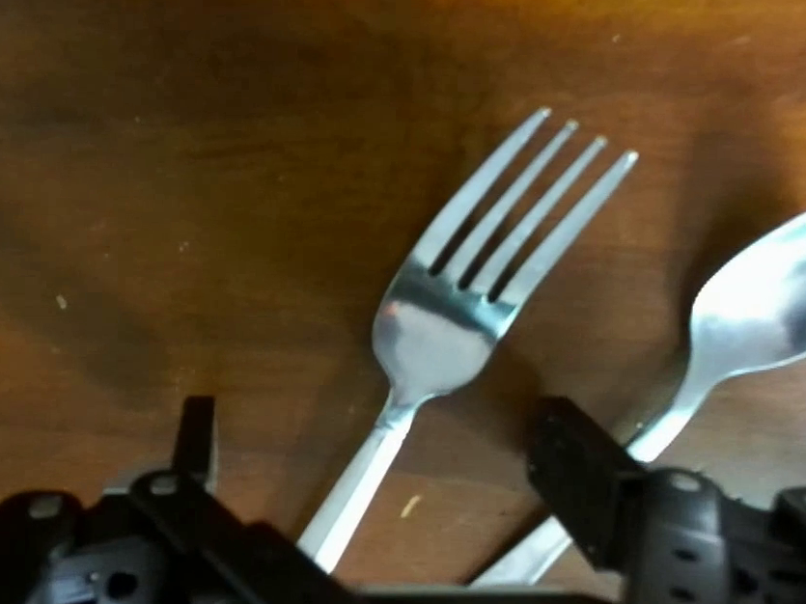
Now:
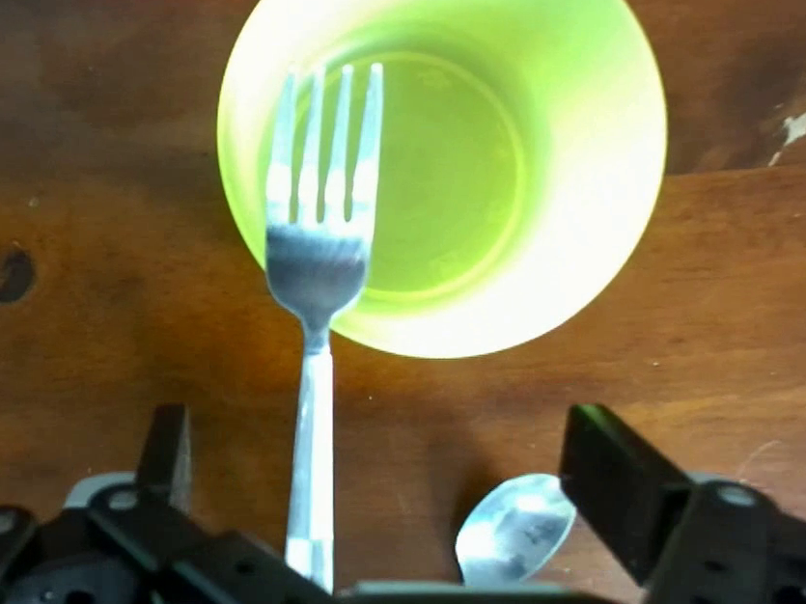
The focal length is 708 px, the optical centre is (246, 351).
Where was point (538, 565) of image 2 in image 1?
[788, 346]
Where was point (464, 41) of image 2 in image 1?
out of view
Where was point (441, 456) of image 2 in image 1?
[689, 161]
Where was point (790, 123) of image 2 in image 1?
out of view
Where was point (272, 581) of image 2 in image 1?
on the gripper
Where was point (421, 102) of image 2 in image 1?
out of view
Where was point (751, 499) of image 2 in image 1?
on the gripper
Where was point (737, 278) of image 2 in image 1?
out of view
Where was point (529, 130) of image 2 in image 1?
out of view
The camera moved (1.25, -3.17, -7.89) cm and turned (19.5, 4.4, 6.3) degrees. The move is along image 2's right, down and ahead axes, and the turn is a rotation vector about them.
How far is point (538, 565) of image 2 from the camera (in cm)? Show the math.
In image 1: (788, 346)
Lens distortion: small
Without the rotation = (788, 346) rotated by (-19.5, -4.4, -6.3) degrees = (736, 531)
Parallax in x = 736 - 538 = 198 px
Pixels from centre = 736 - 246 = 490 px
Depth = (focal length × move right - pixels from centre × move ahead) / parallax = (708 × 1.25 - 490 × (-7.89)) / 198 = (885 - (-3866.1)) / 198 = 4751.1 / 198 = 24.0 cm
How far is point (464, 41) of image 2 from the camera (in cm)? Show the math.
In image 1: out of view, so can't triangulate
Estimated depth ≈ 22.5 cm
